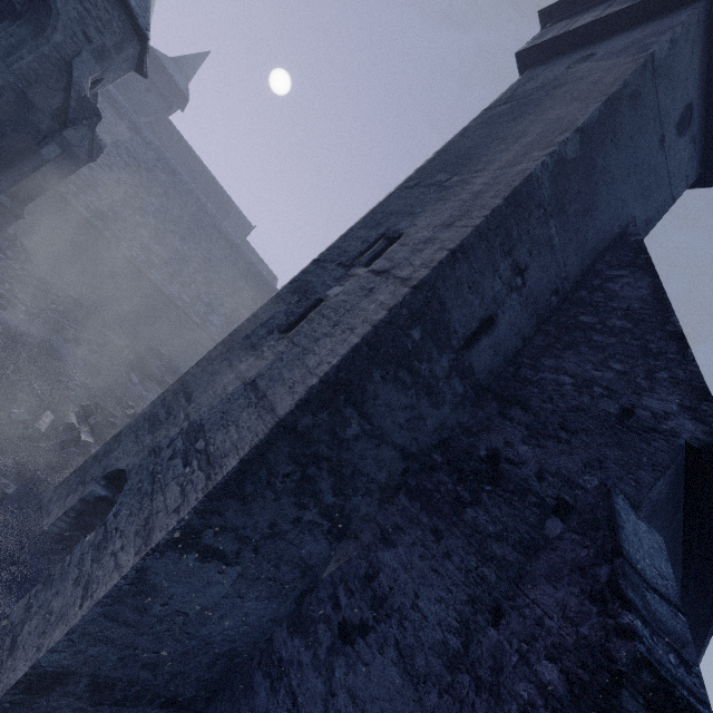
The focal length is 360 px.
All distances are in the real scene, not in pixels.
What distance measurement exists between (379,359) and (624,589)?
311cm

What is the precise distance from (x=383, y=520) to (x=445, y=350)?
266 centimetres

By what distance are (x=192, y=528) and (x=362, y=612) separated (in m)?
2.42

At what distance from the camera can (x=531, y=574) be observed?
382 centimetres

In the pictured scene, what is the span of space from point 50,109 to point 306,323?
24.8ft

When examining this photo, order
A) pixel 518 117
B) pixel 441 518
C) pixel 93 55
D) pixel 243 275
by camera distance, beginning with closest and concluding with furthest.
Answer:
1. pixel 441 518
2. pixel 518 117
3. pixel 93 55
4. pixel 243 275

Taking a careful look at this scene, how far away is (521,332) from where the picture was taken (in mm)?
5930

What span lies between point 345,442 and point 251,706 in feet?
11.4

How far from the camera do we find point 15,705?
3426mm

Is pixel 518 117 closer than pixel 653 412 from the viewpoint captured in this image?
No

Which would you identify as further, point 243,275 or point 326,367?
point 243,275

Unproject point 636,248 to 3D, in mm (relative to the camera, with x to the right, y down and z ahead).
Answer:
(4970, -1907, 6324)

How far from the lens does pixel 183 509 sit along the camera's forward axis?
12.6ft

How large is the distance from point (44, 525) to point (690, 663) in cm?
763

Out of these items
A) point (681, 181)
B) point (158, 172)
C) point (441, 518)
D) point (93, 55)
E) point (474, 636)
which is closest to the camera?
point (474, 636)

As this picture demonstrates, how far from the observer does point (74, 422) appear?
762cm

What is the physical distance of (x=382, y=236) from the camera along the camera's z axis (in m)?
6.14

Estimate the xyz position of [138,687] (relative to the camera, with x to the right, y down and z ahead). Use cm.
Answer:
(-250, 380, 409)

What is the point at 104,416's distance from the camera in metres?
9.45

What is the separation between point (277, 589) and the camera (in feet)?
15.6

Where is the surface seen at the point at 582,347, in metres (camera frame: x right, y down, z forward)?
(3.49, -0.15, 5.52)

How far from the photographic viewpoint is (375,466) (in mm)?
5051

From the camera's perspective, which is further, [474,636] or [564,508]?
[564,508]
